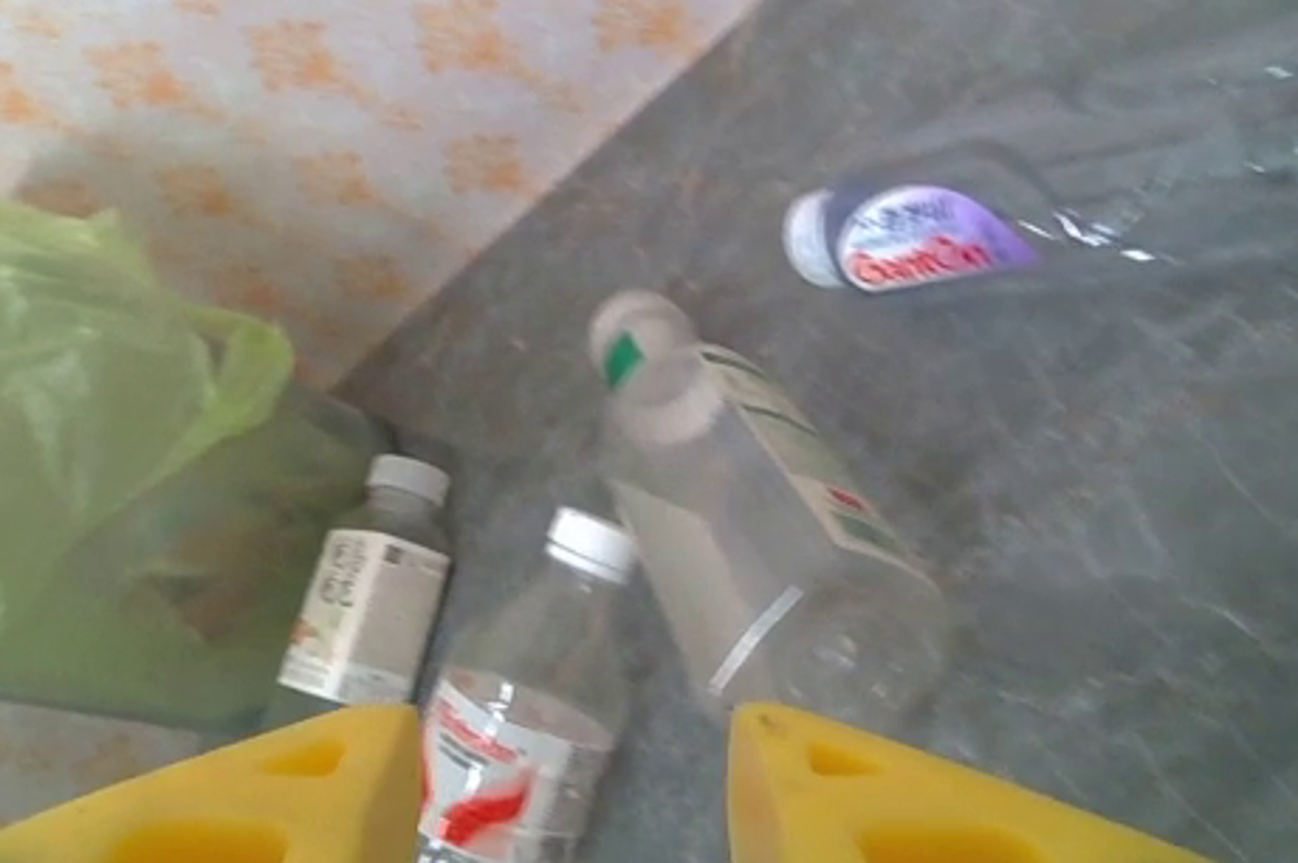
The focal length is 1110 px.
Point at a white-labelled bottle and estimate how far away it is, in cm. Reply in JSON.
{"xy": [529, 695], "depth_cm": 37.7}
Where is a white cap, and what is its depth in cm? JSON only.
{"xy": [593, 545], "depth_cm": 39.3}
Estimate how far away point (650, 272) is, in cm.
51.6
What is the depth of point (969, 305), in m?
0.348
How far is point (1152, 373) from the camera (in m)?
0.287
